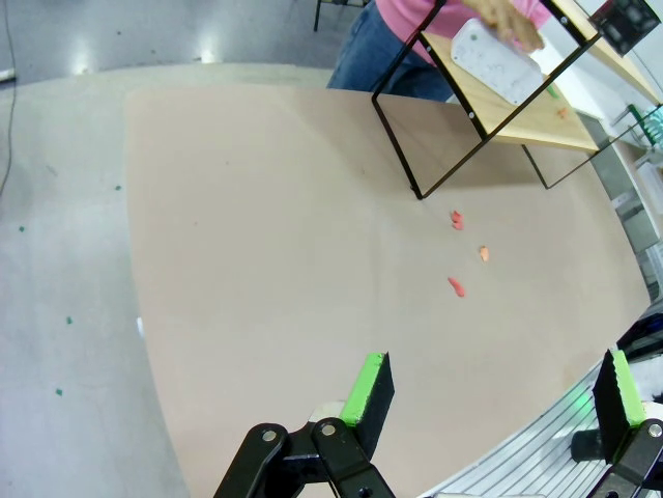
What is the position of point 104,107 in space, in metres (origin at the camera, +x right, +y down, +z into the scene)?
(-0.891, -0.610, 1.133)

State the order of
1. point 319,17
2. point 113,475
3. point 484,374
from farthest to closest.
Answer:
point 319,17 > point 113,475 > point 484,374

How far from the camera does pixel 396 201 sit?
1.856 ft

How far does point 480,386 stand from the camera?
1.641 ft

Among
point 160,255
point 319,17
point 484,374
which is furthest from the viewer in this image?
point 319,17

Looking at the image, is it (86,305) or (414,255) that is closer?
(414,255)

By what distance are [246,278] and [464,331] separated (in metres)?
0.324

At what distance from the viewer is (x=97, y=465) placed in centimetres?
75.9

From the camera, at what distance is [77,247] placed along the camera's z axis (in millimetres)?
941

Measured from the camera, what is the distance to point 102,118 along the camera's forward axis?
111.5 centimetres

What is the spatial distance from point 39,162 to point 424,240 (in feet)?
4.068

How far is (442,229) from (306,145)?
9.91 inches

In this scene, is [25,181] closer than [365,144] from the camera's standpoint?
No

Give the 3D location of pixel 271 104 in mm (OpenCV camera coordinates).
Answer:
(-101, -246, 519)

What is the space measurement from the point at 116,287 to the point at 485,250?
3.223ft

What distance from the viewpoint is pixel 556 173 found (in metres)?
0.818

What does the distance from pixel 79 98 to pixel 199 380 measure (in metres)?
1.378

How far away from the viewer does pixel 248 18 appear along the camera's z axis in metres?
1.707

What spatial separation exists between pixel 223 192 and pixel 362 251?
0.199m

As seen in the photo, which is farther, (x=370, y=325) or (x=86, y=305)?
(x=86, y=305)

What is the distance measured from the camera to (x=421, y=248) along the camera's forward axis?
54.8cm

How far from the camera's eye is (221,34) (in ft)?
5.128

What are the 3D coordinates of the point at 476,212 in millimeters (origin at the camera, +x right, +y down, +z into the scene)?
(247, -101, 639)
